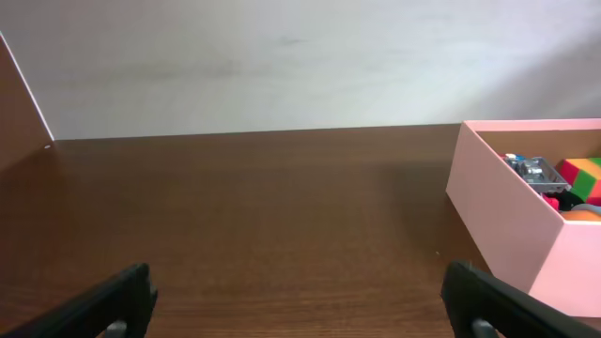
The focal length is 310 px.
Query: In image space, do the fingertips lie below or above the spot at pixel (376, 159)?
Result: Below.
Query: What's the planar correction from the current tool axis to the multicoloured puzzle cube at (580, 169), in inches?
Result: 12.8 inches right / 3.2 inches down.
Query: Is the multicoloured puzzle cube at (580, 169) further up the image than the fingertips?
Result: Yes.
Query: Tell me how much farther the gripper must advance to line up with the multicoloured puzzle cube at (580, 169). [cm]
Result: 24.6 centimetres.
